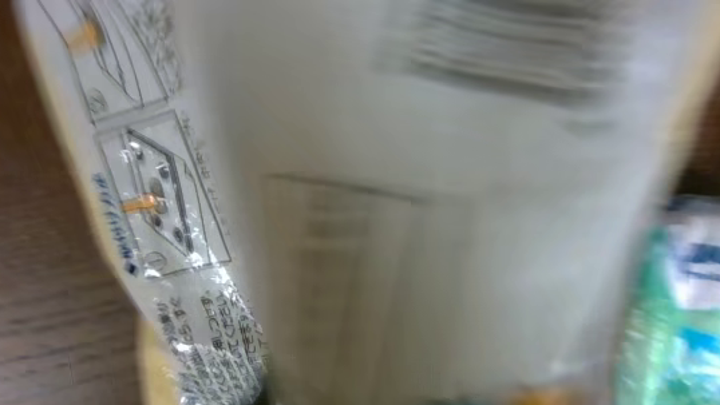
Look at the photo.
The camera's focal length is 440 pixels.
What distance is the crinkled pale green packet near (687, 345) from the robot's fingertips?
(A) 106 millimetres
(B) 70 millimetres
Answer: (A) 106 millimetres
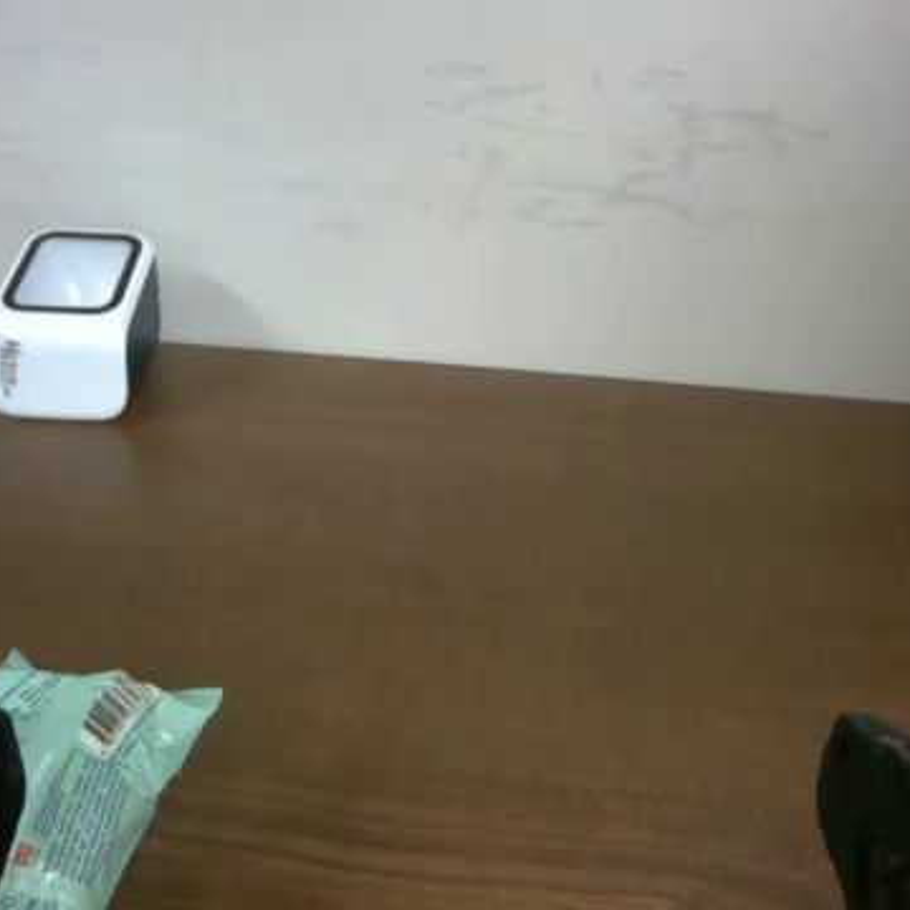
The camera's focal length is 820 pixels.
What distance is the black-striped printed barcode near (117, 709) from the robot's fingertips?
(A) 106 millimetres
(B) 747 millimetres
(C) 389 millimetres
(D) 203 millimetres
Answer: (D) 203 millimetres
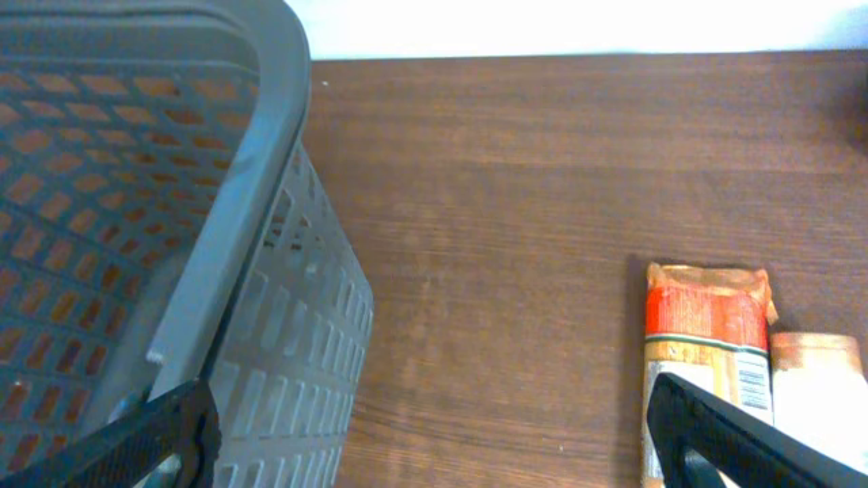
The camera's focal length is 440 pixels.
What distance is the grey basket near (160, 75) from the robot's fingertips?
(A) 462 millimetres
(B) 238 millimetres
(C) 899 millimetres
Answer: (B) 238 millimetres
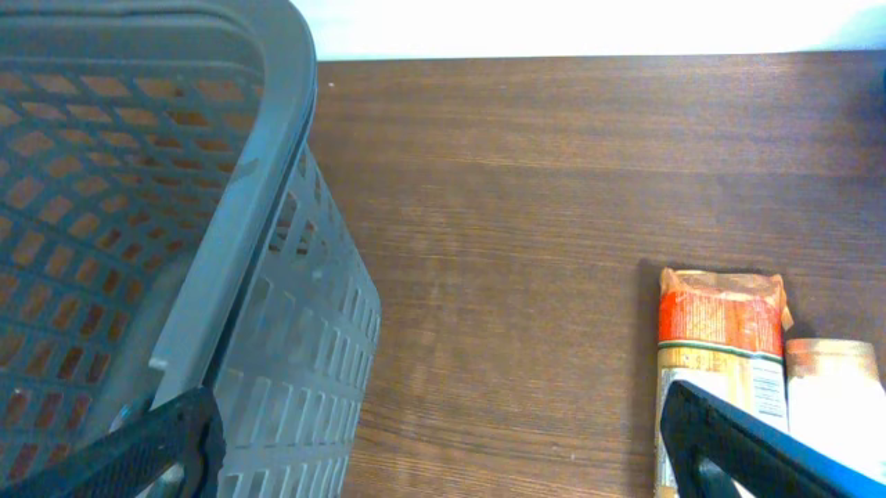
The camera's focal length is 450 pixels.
What distance is the grey basket near (170, 82) from the robot's fingertips?
(A) 361 millimetres
(B) 105 millimetres
(C) 158 millimetres
(D) 239 millimetres
Answer: (D) 239 millimetres
